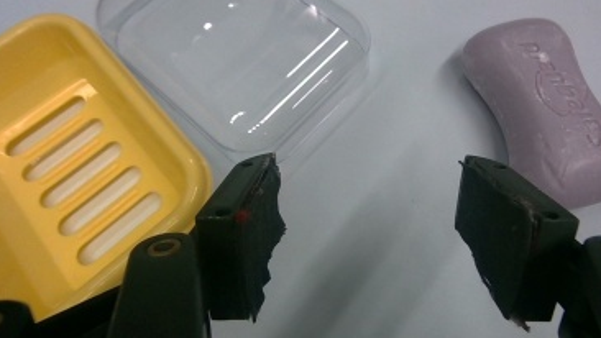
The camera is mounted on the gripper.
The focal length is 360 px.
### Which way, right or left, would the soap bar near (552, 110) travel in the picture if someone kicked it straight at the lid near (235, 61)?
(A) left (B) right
(A) left

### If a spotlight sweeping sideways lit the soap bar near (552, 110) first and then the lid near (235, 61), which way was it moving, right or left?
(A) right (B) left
(B) left

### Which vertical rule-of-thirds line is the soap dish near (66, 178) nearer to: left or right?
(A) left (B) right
(A) left

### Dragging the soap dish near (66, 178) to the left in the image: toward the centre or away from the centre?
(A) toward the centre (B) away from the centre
(B) away from the centre

